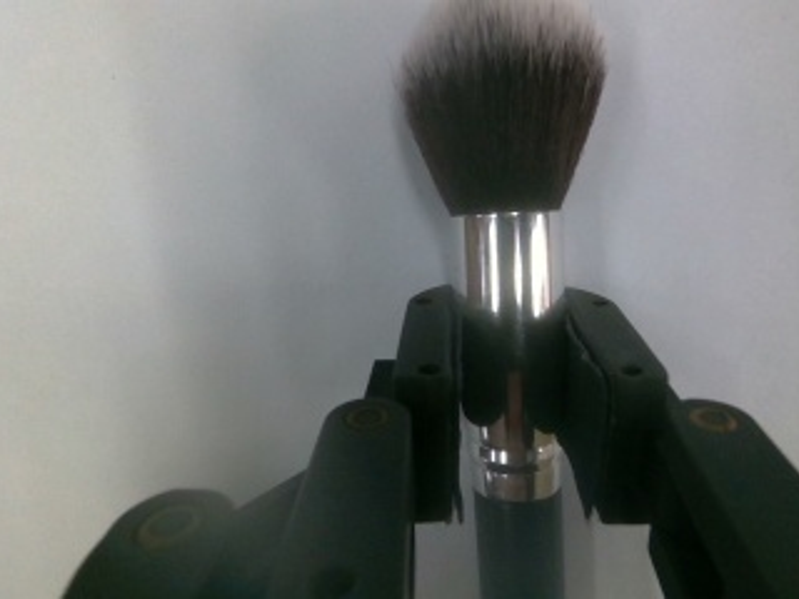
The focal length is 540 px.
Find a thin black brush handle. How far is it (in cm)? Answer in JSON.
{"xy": [520, 525], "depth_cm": 8.5}
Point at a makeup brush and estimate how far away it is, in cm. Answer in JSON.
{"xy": [505, 68], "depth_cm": 7.8}
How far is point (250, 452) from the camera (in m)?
0.11
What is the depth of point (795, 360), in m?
0.11
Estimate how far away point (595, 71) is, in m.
0.08
